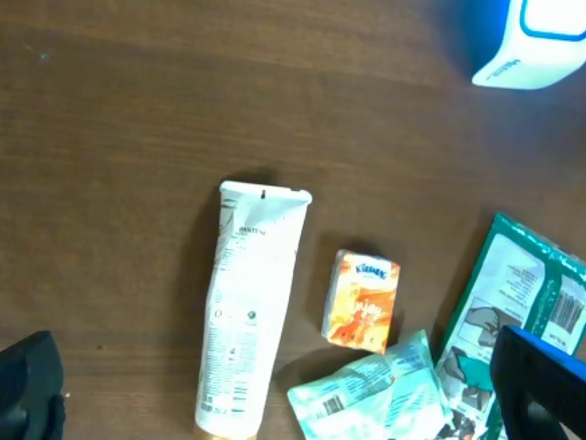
Input: Side of the white tube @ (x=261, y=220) with respect to the end effector: left or right?
Output: Left.
Input: Looking down the gripper's axis, how far ahead of the tips is the small orange carton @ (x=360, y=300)?
Output: 21.1 centimetres.
Input: Sideways move to line up with the small orange carton, please.
Output: Right by 6.7 centimetres.
Input: So how far away from us is the white tube in this picture?
Output: 34.0 centimetres.
